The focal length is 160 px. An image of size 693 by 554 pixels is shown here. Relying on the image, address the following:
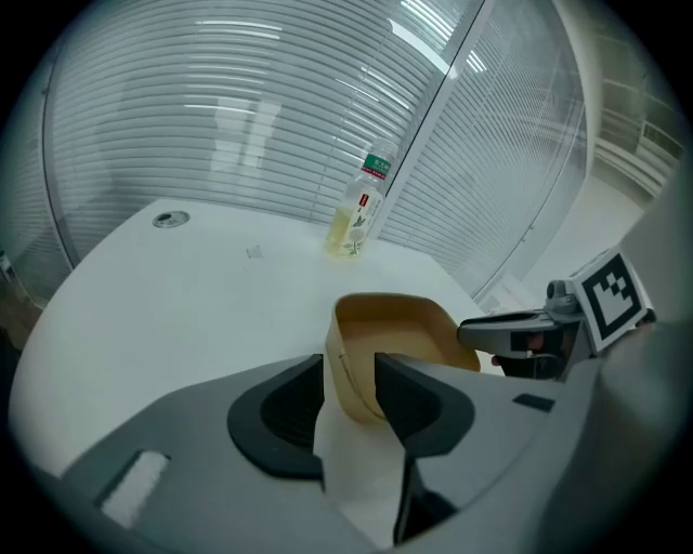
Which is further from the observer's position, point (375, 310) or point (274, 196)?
point (274, 196)

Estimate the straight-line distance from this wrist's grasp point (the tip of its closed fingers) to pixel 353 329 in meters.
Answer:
0.062

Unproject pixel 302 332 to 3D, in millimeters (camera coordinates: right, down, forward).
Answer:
(-46, 57, 157)

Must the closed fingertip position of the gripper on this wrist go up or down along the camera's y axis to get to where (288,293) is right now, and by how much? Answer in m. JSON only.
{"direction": "up", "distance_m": 0.033}

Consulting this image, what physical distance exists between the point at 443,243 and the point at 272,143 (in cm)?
62.3

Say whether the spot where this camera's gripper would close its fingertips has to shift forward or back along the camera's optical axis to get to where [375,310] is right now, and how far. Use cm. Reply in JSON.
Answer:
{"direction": "forward", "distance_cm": 7.4}

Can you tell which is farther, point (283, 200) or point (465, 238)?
point (465, 238)

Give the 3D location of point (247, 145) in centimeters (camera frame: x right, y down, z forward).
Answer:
(-19.6, -25.7, 23.9)

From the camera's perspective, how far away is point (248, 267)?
0.189m

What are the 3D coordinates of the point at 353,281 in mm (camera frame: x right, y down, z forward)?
(9, 9, 256)

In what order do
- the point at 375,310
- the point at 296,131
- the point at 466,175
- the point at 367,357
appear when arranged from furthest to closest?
the point at 466,175, the point at 296,131, the point at 375,310, the point at 367,357

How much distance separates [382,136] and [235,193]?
34.8 cm

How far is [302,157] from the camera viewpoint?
290 mm

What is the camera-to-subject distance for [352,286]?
0.246 metres

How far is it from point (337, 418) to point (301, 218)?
0.385 m

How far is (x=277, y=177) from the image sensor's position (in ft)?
0.993

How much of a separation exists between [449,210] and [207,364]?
2.173 ft

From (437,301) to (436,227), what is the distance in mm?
316

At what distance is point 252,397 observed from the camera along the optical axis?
0.162 feet

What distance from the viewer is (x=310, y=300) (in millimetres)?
193

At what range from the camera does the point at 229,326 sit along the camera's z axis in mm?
128

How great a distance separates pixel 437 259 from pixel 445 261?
59mm

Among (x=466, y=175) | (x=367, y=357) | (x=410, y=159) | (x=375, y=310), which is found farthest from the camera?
(x=466, y=175)

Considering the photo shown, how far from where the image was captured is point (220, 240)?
20.1 centimetres

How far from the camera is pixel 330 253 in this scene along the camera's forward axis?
28.4cm

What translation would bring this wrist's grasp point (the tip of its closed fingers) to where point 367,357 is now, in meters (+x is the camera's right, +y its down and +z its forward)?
(0.012, 0.028, 0.043)

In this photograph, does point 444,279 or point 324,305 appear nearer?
point 324,305
